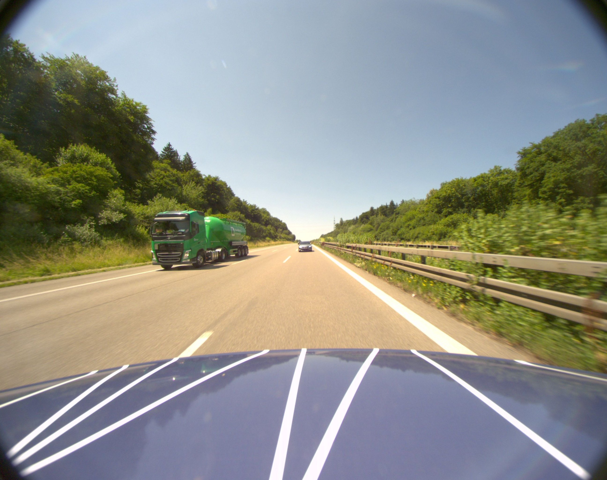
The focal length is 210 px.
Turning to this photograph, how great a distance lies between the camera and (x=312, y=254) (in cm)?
2304

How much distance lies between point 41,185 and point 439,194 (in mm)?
73837

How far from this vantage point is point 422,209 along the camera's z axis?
67525 mm

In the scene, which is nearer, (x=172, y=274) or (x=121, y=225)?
(x=172, y=274)

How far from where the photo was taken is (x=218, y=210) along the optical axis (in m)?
79.1

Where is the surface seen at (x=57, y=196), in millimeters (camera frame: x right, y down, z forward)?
(-20787, -3829, 17901)

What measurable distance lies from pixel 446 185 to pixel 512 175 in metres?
12.6

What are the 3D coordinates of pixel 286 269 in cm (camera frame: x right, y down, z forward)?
(-104, 156, 1229)

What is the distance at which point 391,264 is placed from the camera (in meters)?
7.90

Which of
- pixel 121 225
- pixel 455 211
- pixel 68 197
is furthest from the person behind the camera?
pixel 455 211

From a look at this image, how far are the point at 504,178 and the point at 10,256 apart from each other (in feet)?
245

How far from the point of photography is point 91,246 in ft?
57.6

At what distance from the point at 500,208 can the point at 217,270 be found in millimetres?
66120

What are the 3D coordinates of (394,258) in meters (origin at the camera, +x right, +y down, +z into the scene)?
(4.09, 0.75, 9.75)

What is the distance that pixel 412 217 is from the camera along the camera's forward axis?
65101mm

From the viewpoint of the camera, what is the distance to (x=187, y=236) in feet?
41.7

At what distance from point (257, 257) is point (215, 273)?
11200 millimetres

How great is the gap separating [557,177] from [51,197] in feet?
217

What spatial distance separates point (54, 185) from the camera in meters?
18.5

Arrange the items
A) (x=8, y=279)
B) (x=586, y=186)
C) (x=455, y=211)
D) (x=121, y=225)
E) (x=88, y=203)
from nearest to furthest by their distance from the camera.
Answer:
(x=8, y=279) < (x=88, y=203) < (x=121, y=225) < (x=586, y=186) < (x=455, y=211)

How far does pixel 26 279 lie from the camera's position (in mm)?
11394

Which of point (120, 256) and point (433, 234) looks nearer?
point (120, 256)

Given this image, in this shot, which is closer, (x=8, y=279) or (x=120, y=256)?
(x=8, y=279)
